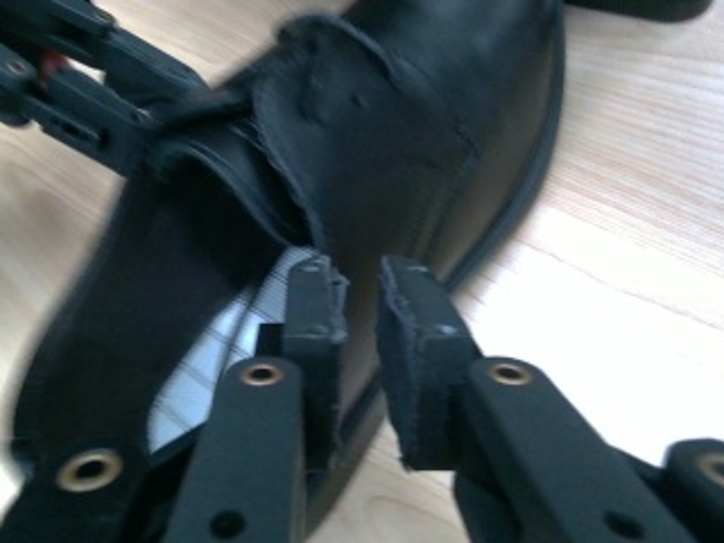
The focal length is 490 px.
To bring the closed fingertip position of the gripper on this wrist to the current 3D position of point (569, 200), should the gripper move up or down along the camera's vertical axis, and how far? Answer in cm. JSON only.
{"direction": "up", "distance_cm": 3.6}

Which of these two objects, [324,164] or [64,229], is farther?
[64,229]

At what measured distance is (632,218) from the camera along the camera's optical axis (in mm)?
190

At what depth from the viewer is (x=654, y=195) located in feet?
0.63

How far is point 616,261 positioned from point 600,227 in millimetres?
15

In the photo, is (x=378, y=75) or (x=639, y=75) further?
(x=639, y=75)

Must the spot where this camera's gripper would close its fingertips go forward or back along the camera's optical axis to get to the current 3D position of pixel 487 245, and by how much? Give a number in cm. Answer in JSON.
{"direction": "forward", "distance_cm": 8.4}

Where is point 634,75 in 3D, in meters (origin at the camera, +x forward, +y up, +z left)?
(0.214, 0.081, -0.112)

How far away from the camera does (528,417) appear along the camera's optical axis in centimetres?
6.5

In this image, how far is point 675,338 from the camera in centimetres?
17.1

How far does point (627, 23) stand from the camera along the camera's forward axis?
22.5 cm

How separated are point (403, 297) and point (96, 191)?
25.1cm

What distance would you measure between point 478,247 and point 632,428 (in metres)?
0.08

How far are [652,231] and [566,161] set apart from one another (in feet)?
0.14

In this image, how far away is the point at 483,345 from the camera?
18.5 cm

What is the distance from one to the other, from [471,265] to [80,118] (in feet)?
0.53

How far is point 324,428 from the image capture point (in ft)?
0.26

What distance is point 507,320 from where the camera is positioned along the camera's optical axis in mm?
186

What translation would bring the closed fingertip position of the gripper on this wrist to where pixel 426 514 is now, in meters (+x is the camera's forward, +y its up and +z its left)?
(0.054, -0.073, -0.023)

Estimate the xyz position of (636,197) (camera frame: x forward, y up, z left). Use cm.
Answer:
(19.3, 2.7, -10.2)

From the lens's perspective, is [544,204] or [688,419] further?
[544,204]

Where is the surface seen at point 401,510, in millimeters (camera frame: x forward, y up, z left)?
(168, -81, -13)

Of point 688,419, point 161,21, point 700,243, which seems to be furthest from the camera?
point 161,21

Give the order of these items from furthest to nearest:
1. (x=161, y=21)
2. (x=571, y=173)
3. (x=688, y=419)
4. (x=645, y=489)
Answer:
(x=161, y=21)
(x=571, y=173)
(x=688, y=419)
(x=645, y=489)

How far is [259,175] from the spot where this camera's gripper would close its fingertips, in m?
0.05

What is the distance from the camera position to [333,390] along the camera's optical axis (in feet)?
0.26

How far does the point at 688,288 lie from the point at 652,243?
0.063 feet
